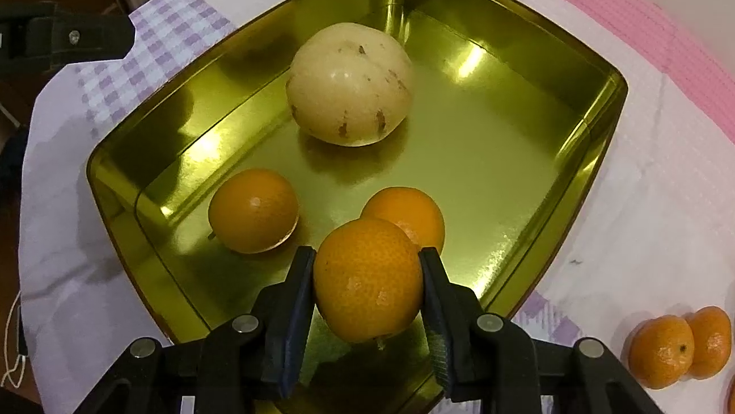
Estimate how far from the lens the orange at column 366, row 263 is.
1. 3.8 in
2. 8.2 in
1.
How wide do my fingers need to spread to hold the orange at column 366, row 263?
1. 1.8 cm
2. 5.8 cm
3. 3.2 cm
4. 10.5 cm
3.
